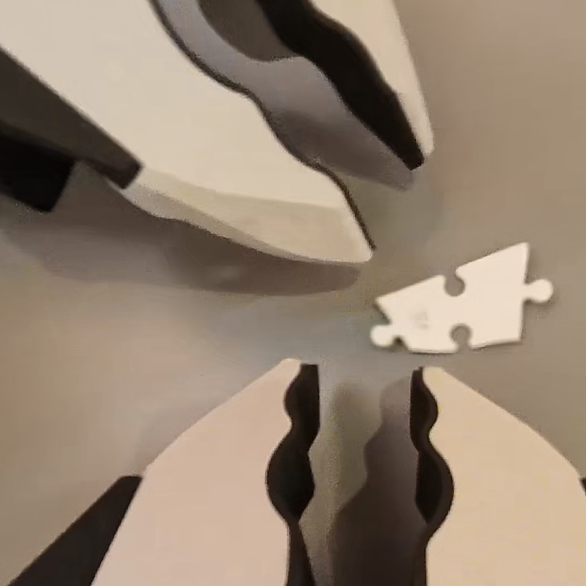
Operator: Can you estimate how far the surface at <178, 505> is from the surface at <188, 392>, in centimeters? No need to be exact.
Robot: ~8 cm
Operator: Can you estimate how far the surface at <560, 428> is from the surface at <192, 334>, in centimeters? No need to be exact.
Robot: ~10 cm
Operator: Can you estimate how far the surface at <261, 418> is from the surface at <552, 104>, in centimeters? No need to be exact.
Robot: ~12 cm
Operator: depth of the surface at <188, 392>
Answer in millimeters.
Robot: ~166 mm
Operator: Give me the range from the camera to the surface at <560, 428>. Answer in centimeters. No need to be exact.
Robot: ~13 cm
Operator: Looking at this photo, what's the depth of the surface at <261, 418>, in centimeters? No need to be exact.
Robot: ~10 cm
